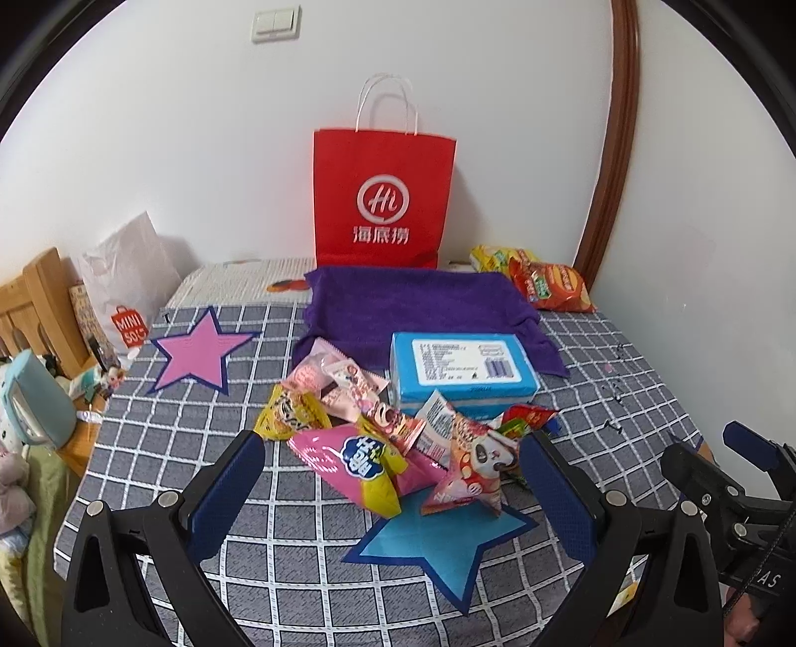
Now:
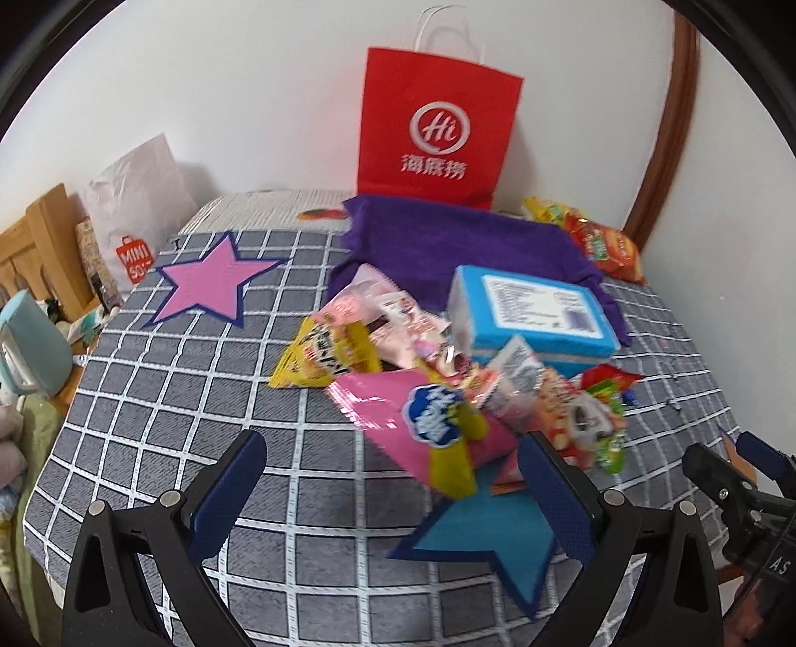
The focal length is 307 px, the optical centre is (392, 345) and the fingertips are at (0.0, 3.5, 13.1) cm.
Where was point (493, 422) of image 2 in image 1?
[423, 459]
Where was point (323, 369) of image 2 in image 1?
[288, 426]
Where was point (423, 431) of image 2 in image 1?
[354, 469]
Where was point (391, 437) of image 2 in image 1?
[334, 474]
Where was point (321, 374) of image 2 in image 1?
[288, 430]
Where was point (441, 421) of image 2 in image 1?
[366, 461]
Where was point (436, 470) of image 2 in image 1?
[367, 496]
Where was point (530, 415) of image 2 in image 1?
[451, 452]
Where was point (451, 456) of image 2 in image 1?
[377, 486]
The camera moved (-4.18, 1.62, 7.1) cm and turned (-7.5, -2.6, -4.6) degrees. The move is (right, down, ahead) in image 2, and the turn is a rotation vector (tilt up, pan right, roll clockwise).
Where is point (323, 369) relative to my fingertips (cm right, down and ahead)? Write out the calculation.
Same point in image 1: (288, 426)
Lens distortion: too large to triangulate
Estimated depth ~ 21.2 cm
Right of the camera = (x - centre x) * depth / focal length = (323 - 392) * 21.2 / 307 = -4.8 cm
Down from the camera = (y - centre y) * depth / focal length = (369 - 345) * 21.2 / 307 = 1.7 cm
From the fingertips = (right, down, depth) - fingertips = (-4.8, 1.7, 21.2) - (0.0, 3.5, 13.1) = (-4.8, -1.8, 8.1) cm
Would the fingertips close on that exact spot? no
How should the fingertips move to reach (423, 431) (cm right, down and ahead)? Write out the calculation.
Same point in image 1: (354, 469)
Lens distortion: too large to triangulate
Estimated depth ~ 16.0 cm
Right of the camera = (x - centre x) * depth / focal length = (423 - 392) * 16.0 / 307 = 1.6 cm
Down from the camera = (y - centre y) * depth / focal length = (431 - 345) * 16.0 / 307 = 4.5 cm
From the fingertips = (right, down, depth) - fingertips = (1.6, 4.5, 16.0) - (0.0, 3.5, 13.1) = (1.6, 1.0, 2.9) cm
Would the fingertips close on that exact spot? no
